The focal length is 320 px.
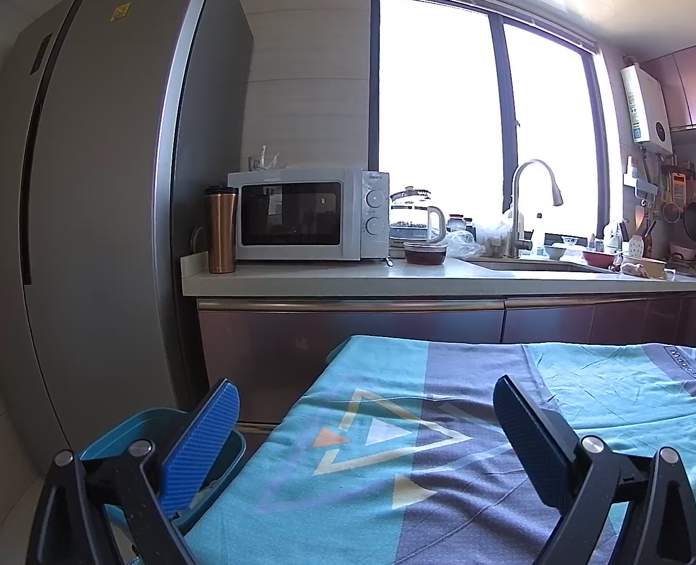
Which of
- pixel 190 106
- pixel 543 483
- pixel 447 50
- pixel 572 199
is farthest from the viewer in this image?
pixel 572 199

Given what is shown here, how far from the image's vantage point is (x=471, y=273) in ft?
2.459

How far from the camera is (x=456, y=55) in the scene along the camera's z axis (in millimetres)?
1214

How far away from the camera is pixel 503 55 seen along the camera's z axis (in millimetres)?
1205

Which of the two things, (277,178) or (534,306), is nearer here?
(534,306)

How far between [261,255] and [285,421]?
61.2 cm

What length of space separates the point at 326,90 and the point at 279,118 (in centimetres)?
22.0

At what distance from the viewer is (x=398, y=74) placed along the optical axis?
123.1cm

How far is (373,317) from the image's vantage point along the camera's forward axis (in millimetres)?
684

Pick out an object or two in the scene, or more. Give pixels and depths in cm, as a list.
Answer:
- bin (122, 433): 30.9 cm

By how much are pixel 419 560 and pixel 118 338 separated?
699 mm

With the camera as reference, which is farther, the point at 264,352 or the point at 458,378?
the point at 264,352

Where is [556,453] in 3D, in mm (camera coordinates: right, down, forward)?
(53, 44, 60)

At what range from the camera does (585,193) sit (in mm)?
1394

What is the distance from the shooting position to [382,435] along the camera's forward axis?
0.911ft

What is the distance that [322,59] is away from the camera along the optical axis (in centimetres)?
108.0

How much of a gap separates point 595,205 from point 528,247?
0.793 metres

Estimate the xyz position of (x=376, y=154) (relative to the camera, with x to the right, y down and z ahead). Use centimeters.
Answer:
(11.9, -54.9, 128.0)
